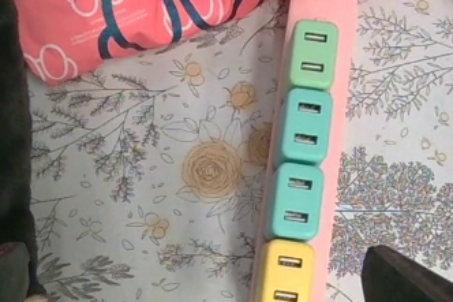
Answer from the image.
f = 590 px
If you were aiming the camera, would you swing it right or left to put the teal plug near column 296, row 205 dead centre?
Answer: right
If the left and right halves of the photo were swapped, would the teal plug near column 296, row 205 end up in the right half?
Answer: no
Moving your eyes downward from the top of the picture, which do you hit first: the pink power strip near column 324, row 0 or the teal plug near column 296, row 205?
Answer: the pink power strip
